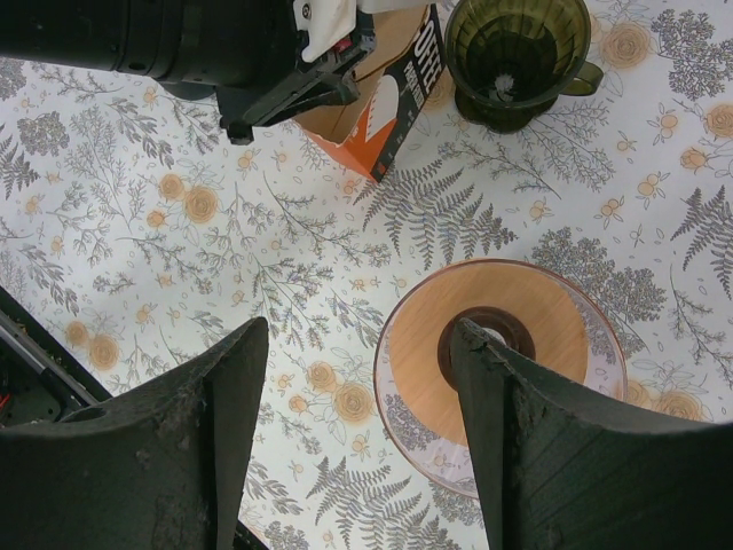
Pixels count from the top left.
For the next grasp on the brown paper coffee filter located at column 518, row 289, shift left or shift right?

right

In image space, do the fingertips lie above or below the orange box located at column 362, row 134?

below

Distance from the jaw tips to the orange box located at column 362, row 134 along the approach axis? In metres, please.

approx. 0.218 m

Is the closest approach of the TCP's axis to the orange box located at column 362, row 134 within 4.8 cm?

no

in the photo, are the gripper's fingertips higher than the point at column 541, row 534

yes

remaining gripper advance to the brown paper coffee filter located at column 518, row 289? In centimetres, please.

approx. 8.6 cm

